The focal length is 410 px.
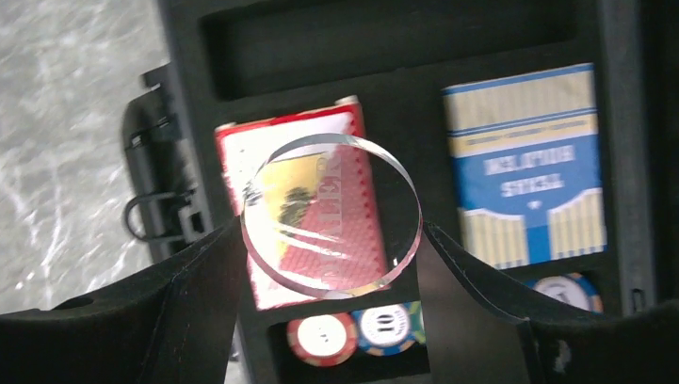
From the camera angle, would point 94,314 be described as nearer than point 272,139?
Yes

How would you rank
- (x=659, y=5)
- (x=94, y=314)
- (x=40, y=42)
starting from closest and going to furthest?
(x=94, y=314)
(x=659, y=5)
(x=40, y=42)

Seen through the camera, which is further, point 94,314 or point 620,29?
point 620,29

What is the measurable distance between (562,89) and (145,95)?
0.664 ft

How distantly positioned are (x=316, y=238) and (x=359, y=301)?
0.075 metres

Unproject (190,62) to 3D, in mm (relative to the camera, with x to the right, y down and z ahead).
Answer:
(-70, -61, 191)

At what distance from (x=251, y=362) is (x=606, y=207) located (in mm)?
194

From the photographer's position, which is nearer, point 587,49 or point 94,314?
point 94,314

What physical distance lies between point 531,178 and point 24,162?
0.968 ft

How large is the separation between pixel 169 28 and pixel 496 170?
0.165m

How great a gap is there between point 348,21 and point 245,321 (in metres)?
0.163

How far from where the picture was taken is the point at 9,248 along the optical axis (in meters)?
0.268

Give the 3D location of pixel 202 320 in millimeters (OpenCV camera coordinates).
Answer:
(-34, 32, 103)

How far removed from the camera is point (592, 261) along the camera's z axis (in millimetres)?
203

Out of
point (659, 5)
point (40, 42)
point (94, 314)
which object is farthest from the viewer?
point (40, 42)

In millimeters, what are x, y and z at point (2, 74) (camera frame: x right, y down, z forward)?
(-204, -71, 246)

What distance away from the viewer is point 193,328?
97 millimetres

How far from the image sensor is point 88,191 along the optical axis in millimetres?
259

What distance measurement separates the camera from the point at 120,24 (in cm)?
23.9

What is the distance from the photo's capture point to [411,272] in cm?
20.6

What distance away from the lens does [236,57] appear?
0.210 meters

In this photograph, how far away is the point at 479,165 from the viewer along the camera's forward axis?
0.186m

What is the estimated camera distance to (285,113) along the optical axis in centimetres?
19.2
